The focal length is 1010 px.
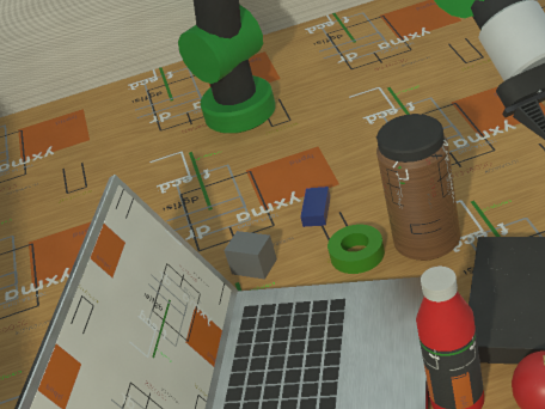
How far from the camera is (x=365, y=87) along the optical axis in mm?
1412

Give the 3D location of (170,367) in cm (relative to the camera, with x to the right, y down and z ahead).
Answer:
(-9.7, 15.5, 97.1)

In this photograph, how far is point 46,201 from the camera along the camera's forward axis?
4.463 feet

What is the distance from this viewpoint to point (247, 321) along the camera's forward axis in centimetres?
107.7

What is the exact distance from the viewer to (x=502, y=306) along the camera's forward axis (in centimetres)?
99.7

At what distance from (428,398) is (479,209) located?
286 millimetres

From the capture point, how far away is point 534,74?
1.020 metres

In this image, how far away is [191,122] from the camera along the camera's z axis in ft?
4.717

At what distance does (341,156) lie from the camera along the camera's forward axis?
129.6 centimetres

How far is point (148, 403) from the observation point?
92.5 cm

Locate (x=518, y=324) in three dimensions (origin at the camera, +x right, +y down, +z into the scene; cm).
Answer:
(23.8, 11.7, 97.4)

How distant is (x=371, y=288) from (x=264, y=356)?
13.7 centimetres

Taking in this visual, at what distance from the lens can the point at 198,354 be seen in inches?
39.94

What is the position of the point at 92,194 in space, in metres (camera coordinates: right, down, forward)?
(-0.237, -0.014, 1.350)
